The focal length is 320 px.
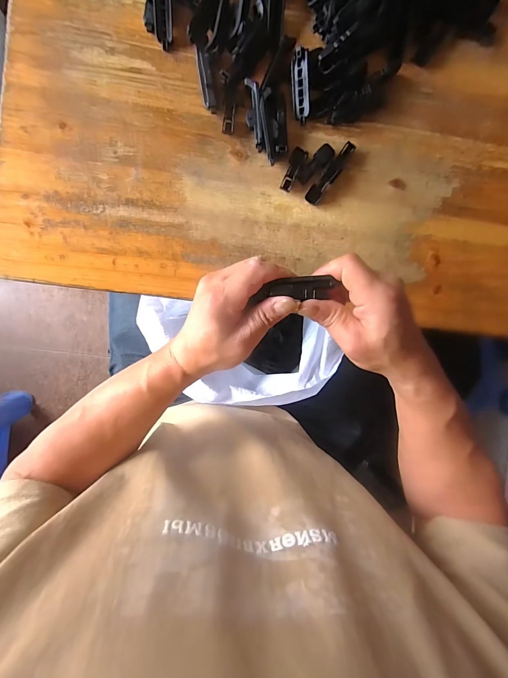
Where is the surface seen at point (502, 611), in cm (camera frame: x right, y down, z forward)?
(18.1, 19.8, 22.9)

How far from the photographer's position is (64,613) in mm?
172

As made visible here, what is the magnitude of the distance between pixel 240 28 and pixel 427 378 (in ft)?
1.347

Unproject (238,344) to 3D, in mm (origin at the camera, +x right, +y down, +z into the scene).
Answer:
(-13, 4, 258)

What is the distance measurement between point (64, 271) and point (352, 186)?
0.352m

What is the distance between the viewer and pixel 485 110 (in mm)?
399

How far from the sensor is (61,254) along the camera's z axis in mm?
352

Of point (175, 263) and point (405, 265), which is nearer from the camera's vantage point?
point (175, 263)

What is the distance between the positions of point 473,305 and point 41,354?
1243mm

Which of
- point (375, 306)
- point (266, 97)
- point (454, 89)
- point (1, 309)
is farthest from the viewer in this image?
point (1, 309)

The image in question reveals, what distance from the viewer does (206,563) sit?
0.667 feet

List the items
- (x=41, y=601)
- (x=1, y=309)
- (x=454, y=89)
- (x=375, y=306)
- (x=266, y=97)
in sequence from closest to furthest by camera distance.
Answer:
(x=41, y=601) < (x=375, y=306) < (x=266, y=97) < (x=454, y=89) < (x=1, y=309)

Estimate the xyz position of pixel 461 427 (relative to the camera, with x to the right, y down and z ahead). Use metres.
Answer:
(0.190, 0.081, 0.289)

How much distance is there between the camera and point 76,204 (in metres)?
0.351

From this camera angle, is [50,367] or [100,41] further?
[50,367]

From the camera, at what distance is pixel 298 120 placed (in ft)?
1.221

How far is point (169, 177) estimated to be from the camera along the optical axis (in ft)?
1.176

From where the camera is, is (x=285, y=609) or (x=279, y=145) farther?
(x=279, y=145)

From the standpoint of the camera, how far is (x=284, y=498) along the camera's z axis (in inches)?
10.79

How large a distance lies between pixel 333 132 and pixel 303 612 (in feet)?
1.485

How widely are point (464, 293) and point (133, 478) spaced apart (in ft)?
1.414

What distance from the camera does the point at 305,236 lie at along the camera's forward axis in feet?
1.239

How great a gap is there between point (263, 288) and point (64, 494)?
0.816 ft
